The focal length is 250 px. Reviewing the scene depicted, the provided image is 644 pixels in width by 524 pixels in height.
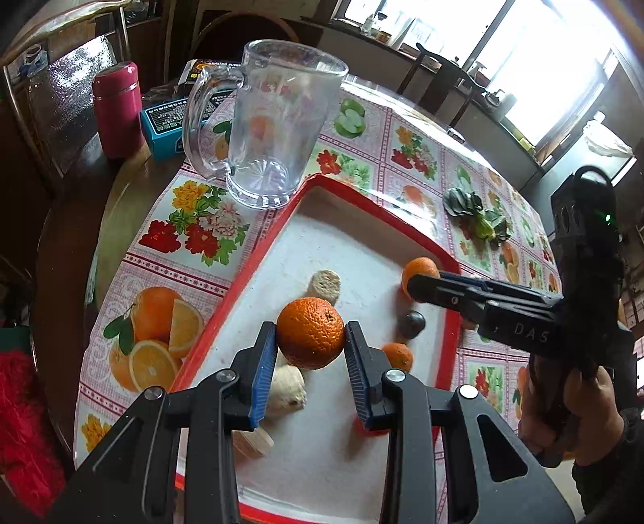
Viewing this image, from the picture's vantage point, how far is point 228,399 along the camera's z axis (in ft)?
0.222

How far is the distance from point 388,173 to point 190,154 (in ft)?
0.885

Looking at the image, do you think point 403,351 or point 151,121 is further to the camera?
point 151,121

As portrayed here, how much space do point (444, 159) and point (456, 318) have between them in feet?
1.022

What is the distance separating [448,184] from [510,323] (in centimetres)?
36.4

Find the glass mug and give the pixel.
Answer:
(273, 120)

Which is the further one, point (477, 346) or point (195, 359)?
point (477, 346)

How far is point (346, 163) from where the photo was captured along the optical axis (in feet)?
1.024

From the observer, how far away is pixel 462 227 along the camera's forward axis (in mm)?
349

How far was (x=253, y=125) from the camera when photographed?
161 millimetres

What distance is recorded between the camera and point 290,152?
196 mm

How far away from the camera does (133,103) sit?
201mm

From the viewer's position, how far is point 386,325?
0.224 metres

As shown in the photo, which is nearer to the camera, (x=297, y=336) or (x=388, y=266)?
(x=297, y=336)

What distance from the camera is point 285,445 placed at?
0.489 ft

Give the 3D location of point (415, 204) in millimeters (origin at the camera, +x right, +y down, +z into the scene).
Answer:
(152, -87, 328)

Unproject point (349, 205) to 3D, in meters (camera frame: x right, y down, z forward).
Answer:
(0.043, -0.065, 0.263)

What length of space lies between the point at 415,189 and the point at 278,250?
24.3cm
